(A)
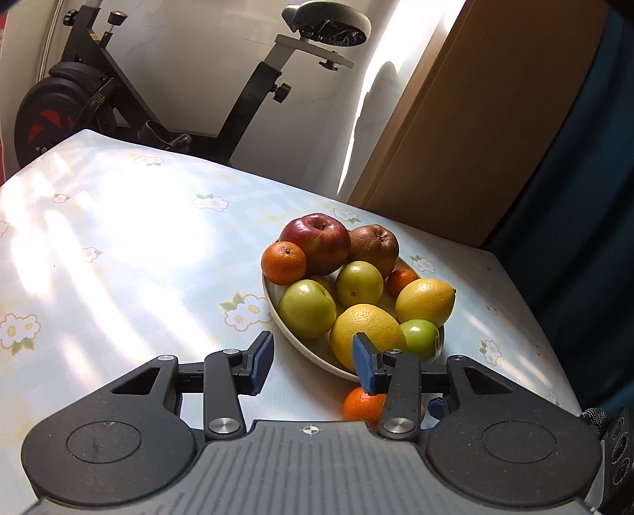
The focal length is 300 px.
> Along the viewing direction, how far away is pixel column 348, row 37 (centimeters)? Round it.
54 cm
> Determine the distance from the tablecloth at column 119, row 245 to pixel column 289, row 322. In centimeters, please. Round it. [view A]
18 cm
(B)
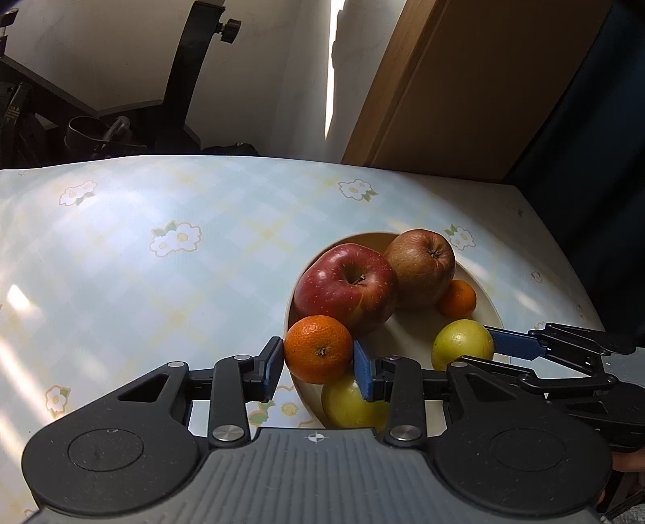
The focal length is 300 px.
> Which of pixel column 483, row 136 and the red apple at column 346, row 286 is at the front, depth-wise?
the red apple at column 346, row 286
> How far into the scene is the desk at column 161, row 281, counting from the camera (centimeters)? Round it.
21 cm
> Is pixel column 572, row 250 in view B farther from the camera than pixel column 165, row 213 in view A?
yes
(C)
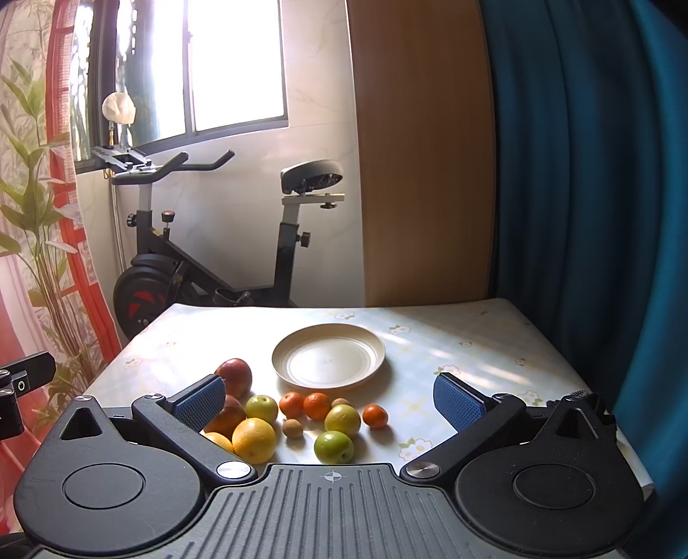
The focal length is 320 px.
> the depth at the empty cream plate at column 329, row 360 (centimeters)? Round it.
56 cm
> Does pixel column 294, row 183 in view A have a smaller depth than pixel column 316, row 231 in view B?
no
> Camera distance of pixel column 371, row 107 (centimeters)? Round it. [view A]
59 cm
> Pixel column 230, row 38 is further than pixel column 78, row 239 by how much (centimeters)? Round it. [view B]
23 cm
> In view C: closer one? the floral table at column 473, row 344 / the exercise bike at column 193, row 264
the floral table
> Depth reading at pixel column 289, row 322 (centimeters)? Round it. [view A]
22 cm
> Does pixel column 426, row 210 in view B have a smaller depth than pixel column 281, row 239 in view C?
yes
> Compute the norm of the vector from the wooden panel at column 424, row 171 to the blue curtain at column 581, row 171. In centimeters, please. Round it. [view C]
34 cm
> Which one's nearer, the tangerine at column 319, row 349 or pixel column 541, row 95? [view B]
the tangerine at column 319, row 349
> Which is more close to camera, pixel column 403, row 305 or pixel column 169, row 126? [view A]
pixel column 403, row 305
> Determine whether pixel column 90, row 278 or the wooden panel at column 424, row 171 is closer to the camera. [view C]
the wooden panel at column 424, row 171
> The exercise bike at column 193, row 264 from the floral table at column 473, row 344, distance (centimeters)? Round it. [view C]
99 cm
